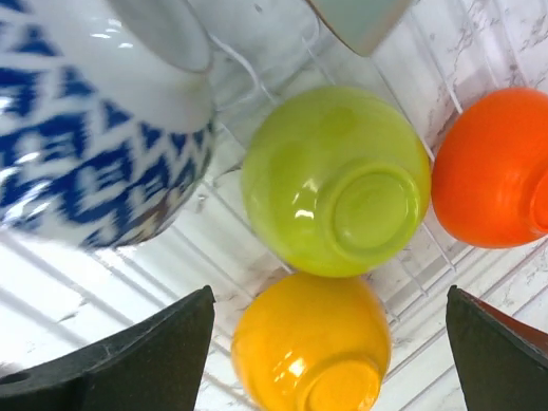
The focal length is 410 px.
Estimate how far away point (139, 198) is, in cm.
13.2
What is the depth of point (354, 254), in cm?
20.9
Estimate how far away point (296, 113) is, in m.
0.207
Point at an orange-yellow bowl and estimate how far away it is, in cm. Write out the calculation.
Pixel: (310, 341)
Endpoints: (232, 345), (389, 357)
Size in the image = sqrt((389 - 232)**2 + (357 - 345)**2) = 157 px
Real size ~ 9.9 cm
Depth = focal length * real size / size in the image = 410 * 9.9 / 157 = 25.9 cm
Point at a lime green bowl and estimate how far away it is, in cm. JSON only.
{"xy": [337, 167], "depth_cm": 19.2}
